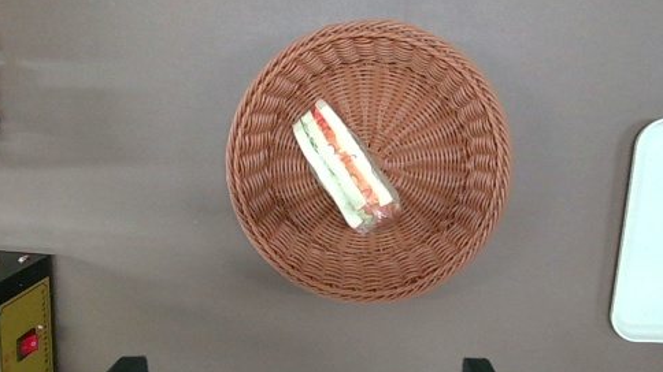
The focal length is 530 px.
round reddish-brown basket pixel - 456,121
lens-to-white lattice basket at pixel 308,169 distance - No white lattice basket in this image.
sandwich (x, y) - 345,167
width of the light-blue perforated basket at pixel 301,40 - Not in view.
